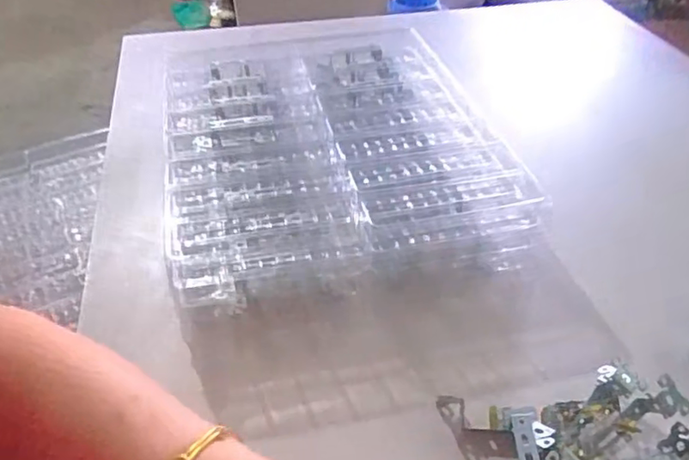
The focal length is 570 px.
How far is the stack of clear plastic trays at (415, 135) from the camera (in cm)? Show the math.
Opposite edges: (407, 28), (497, 271)
Physical size ≈ 29.9 cm
Size in pixels = √((497 − 407)² + (271 − 28)²) = 259 px
Depth = focal length × physical size / size in pixels = 570 × 29.9 / 259 = 65.8 cm
